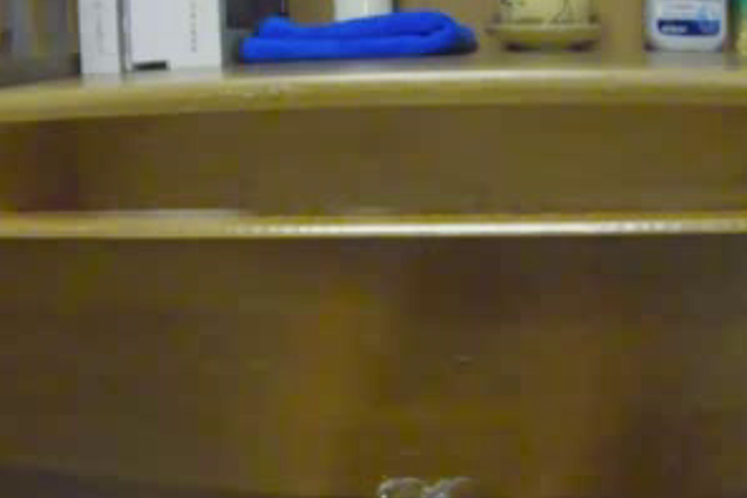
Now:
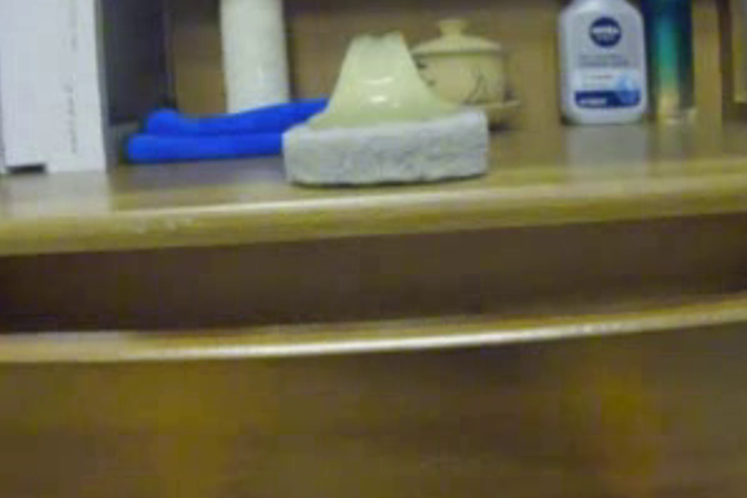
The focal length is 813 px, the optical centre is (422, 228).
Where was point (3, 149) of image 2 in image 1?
[131, 48]
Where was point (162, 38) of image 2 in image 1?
out of view
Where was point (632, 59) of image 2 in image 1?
out of view
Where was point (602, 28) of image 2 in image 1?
out of view
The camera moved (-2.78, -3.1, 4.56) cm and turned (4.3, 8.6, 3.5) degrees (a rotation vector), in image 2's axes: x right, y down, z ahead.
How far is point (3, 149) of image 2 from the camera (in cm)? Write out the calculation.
Same point in image 1: (131, 48)
Lens distortion: too large to triangulate
Estimated depth: about 41.6 cm
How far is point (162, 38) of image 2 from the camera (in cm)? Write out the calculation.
Same point in image 1: out of view, so can't triangulate
Estimated depth: about 54.2 cm
